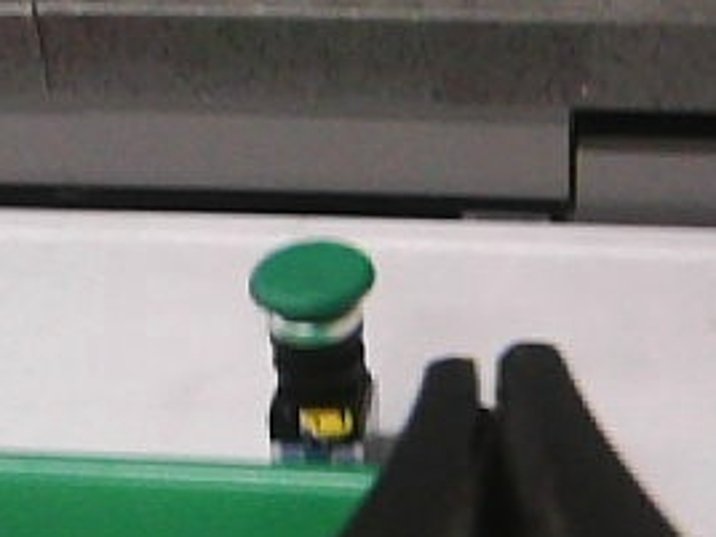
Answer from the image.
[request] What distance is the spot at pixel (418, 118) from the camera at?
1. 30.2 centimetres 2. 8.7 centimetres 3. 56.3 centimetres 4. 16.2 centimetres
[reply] 3. 56.3 centimetres
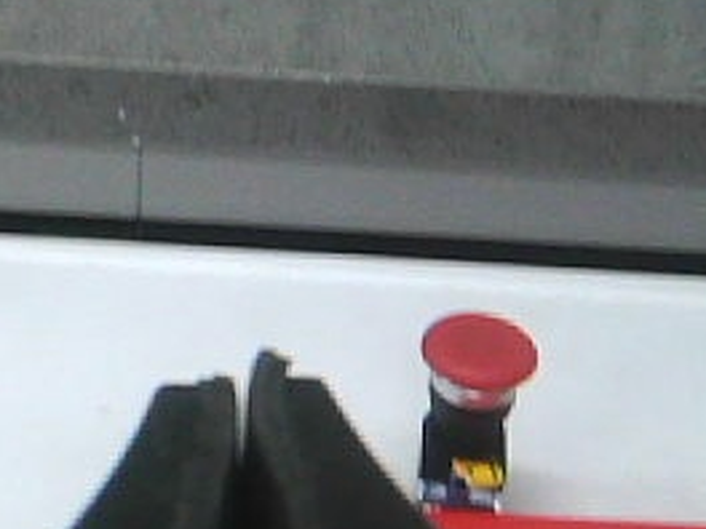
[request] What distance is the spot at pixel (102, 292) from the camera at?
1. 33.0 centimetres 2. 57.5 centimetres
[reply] 2. 57.5 centimetres
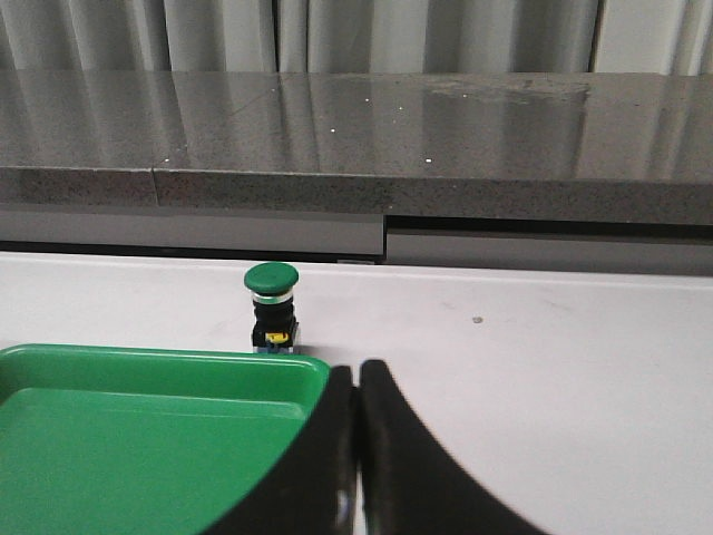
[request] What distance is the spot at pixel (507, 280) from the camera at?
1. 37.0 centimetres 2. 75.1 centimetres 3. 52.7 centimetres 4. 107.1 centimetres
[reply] 3. 52.7 centimetres
